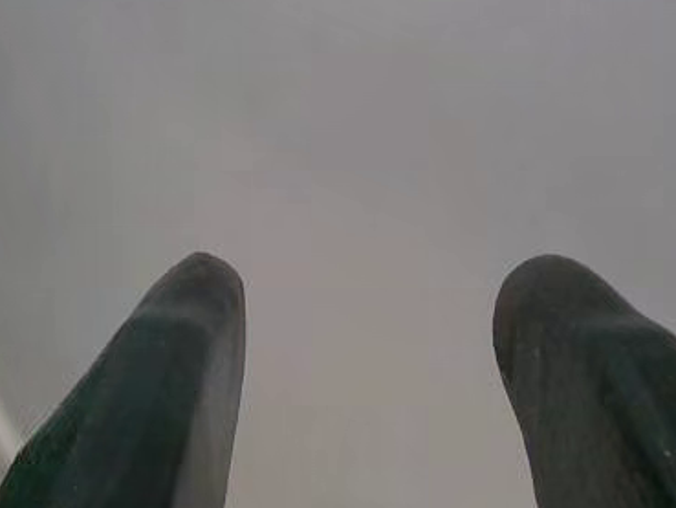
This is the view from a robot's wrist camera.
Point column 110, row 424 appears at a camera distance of 62 millimetres.
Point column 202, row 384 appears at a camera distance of 69 millimetres.
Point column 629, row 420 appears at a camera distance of 66 millimetres.
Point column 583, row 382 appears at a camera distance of 74 millimetres.
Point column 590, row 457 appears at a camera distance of 73 millimetres.
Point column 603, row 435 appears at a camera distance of 69 millimetres.
